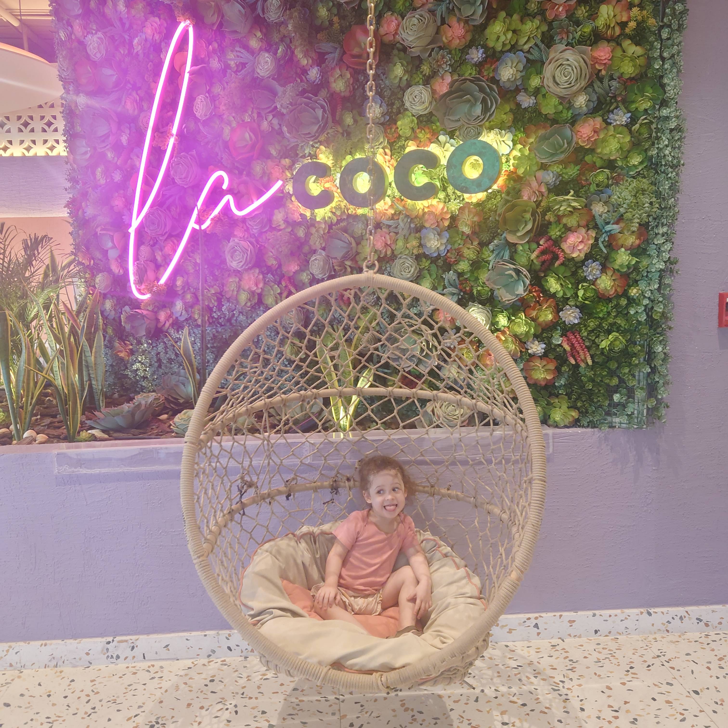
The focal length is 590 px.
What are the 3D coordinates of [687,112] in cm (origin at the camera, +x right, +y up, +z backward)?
(117, 91, -214)

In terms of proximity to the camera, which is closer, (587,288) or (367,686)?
(367,686)

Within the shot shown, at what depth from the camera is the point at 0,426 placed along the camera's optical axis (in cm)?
244

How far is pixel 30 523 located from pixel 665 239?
2.50 m

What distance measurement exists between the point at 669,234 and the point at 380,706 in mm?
1909

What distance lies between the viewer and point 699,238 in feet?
7.16

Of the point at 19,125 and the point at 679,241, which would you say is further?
the point at 19,125

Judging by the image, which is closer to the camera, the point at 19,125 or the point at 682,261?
the point at 682,261

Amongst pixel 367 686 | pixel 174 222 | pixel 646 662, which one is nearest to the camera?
pixel 367 686

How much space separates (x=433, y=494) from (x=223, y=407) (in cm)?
78

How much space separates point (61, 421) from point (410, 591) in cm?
165

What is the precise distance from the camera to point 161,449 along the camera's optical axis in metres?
2.12

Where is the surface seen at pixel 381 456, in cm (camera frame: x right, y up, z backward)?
(6, -32, -201)

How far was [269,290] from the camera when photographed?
8.13 feet

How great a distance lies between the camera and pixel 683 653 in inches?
83.7

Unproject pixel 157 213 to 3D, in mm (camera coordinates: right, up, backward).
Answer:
(-865, 628, -2469)

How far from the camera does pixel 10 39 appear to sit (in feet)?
9.27

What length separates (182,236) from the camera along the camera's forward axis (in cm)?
251

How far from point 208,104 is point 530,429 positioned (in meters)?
1.80

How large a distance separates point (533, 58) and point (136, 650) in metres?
2.62

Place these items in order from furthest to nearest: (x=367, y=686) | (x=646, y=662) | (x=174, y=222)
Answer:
1. (x=174, y=222)
2. (x=646, y=662)
3. (x=367, y=686)

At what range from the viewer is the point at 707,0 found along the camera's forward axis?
210 cm

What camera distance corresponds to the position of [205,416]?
163 cm
